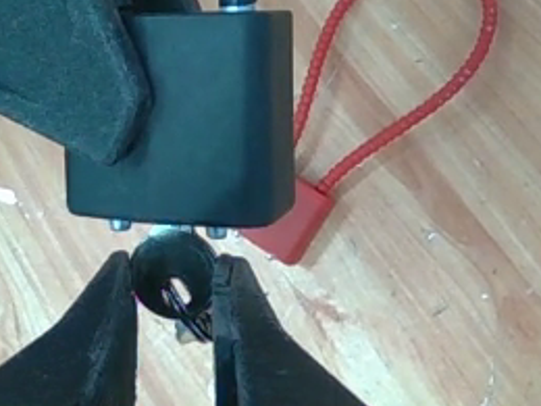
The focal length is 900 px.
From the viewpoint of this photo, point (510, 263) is 339 mm away.
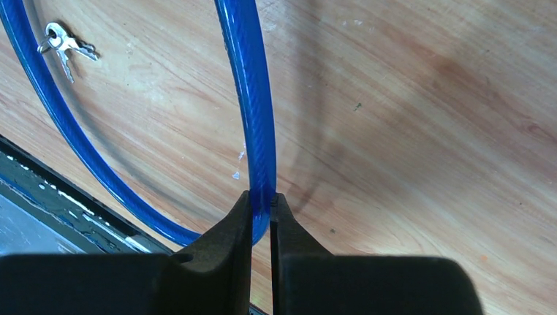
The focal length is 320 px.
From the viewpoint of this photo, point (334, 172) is 155 mm away.
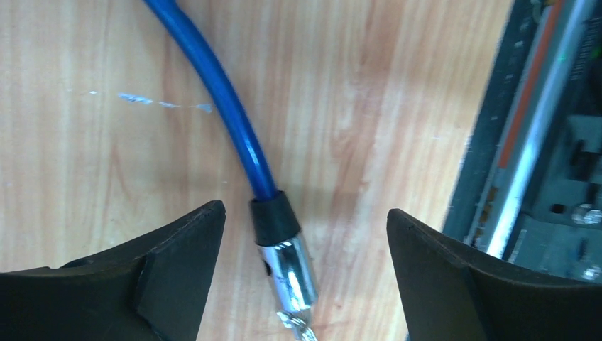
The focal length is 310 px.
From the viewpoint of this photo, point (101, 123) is 146 mm away.
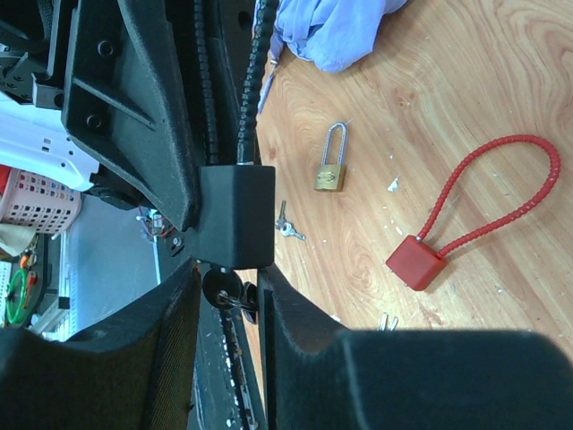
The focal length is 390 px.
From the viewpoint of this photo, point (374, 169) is 374 mm away.
